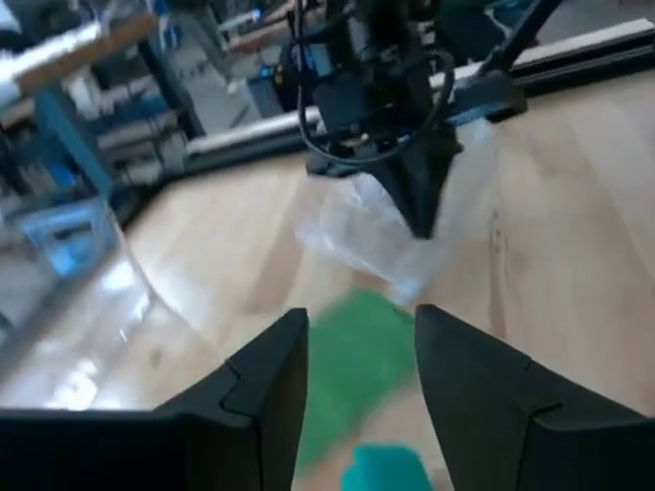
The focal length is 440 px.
Depth comparison of the spot at pixel (208,253) and the spot at pixel (15,82): the farther is the spot at pixel (15,82).
Measured from the camera, the spot at pixel (534,68) is 56.3 cm away.
In this image, the depth of the spot at pixel (68,359) is roughly 43.1 cm.
Along the camera's viewing axis, the spot at pixel (246,268) is 45.4 cm out.
The spot at pixel (68,359) and the spot at pixel (63,138) are 112.0 cm apart.
